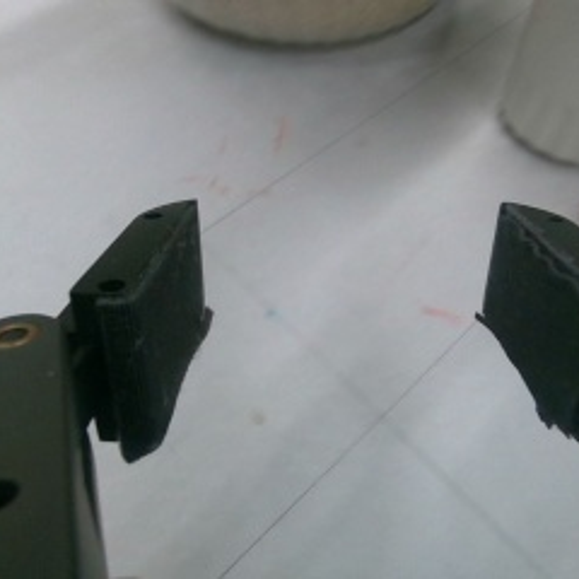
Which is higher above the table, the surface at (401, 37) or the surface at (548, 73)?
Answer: The surface at (548, 73)
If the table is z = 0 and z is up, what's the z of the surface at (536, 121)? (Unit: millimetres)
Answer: 17 millimeters
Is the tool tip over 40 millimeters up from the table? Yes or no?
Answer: Yes
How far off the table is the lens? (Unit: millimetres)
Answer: 156 millimeters
